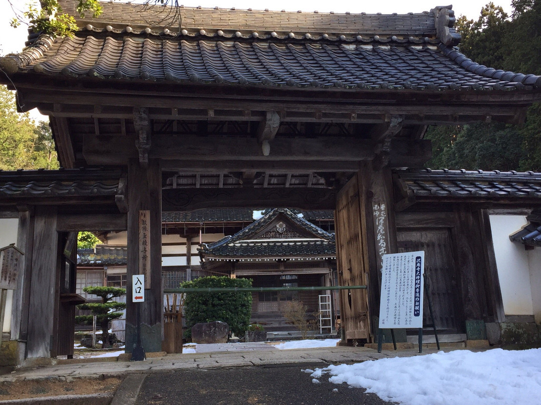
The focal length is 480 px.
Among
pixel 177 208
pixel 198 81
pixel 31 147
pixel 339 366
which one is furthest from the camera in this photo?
pixel 31 147

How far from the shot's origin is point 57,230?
731cm

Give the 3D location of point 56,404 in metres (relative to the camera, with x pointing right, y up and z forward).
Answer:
(-1.88, -1.77, 4.17)

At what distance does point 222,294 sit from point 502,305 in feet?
36.8

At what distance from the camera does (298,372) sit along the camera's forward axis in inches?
203

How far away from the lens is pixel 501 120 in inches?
292

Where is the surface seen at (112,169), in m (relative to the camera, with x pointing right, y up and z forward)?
(-2.57, 0.54, 7.74)

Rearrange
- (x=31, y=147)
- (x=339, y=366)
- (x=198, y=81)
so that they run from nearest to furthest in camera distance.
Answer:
1. (x=339, y=366)
2. (x=198, y=81)
3. (x=31, y=147)

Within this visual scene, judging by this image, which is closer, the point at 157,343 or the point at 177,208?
the point at 157,343

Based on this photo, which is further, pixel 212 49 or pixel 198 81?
pixel 212 49

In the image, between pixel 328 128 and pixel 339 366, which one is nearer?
pixel 339 366

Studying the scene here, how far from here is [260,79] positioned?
6.38 meters

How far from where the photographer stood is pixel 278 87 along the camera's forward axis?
6.30 metres

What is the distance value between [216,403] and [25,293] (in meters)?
4.20

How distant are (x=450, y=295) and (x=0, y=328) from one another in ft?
21.8

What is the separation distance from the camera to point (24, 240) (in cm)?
707

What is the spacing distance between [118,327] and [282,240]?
8310 millimetres

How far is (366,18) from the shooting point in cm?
928

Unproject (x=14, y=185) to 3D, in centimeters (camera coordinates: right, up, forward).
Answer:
(-377, 25, 700)

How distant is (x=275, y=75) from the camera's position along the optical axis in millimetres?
6789

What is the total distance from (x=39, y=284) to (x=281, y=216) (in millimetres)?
14552

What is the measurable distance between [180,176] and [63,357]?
4.30 metres

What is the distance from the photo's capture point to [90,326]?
21.8m
